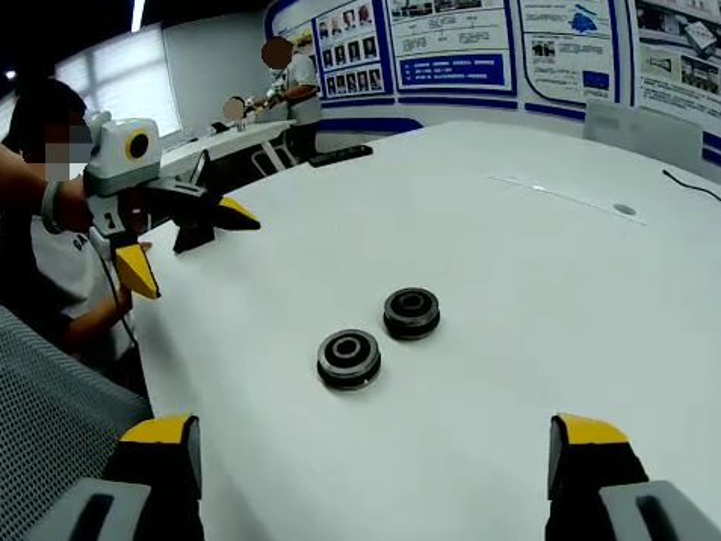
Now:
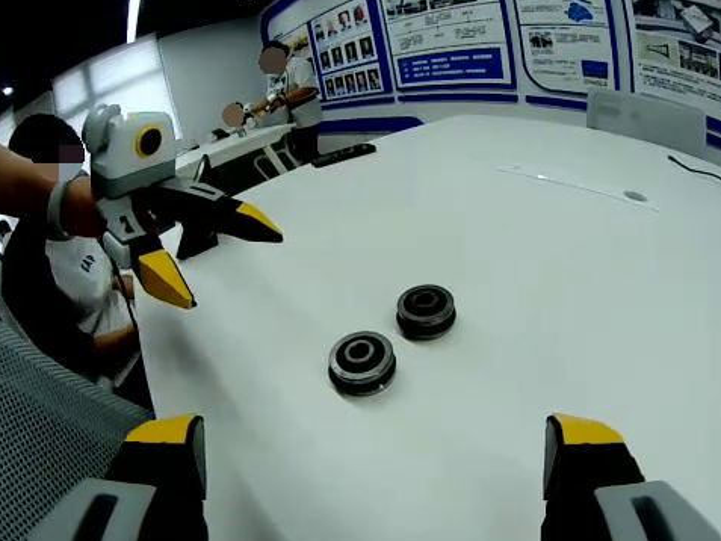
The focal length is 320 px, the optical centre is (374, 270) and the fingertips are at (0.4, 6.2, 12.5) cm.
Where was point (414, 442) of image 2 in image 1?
[397, 435]
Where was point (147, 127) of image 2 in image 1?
[136, 132]
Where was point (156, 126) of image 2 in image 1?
[144, 131]
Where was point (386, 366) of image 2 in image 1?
[372, 362]
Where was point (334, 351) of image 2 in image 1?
[323, 346]
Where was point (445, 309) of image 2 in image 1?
[430, 311]
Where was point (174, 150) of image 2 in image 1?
[164, 149]
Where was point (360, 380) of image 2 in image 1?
[346, 374]
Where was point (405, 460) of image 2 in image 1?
[388, 452]
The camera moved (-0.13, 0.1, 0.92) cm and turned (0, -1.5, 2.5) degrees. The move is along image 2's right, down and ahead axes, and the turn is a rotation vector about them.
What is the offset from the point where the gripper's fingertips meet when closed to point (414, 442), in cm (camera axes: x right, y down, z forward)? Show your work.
In image 1: (397, 435)
Lens distortion: too large to triangulate
Depth ~ 15.6 cm
Right of the camera ~ 2.2 cm
Down from the camera ~ 9.4 cm
Offset = (right, down, depth) - fingertips = (2.2, 9.4, 15.6) - (0.4, 6.2, 12.5) = (1.8, 3.2, 3.1) cm
Would the fingertips close on that exact spot? no
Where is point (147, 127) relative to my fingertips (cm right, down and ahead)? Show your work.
In image 1: (136, 132)
Lens distortion: too large to triangulate
Depth ~ 18.4 cm
Right of the camera ~ -17.7 cm
Down from the camera ~ -11.1 cm
Offset = (right, down, depth) - fingertips = (-17.7, -11.1, 18.4) - (0.4, 6.2, 12.5) = (-18.1, -17.3, 5.9) cm
Would the fingertips close on that exact spot? no
